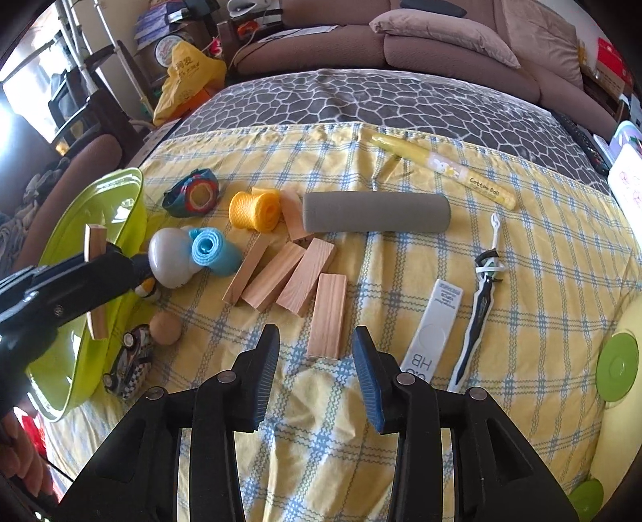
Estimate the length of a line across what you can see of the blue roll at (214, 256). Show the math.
Physical size: about 2.2 cm
Edge pixels: (208, 267), (225, 238)
Size in pixels = sqrt((225 - 208)^2 + (267 - 238)^2) = 34 px
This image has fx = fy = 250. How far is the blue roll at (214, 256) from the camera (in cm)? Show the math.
Depth = focal length * physical size / size in pixels = 250 * 2.2 / 34 = 16.2 cm
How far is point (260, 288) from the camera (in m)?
0.154
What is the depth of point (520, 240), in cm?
14.8
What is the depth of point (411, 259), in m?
0.157
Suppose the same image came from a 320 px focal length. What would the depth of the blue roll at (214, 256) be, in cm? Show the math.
Depth = focal length * physical size / size in pixels = 320 * 2.2 / 34 = 20.7 cm
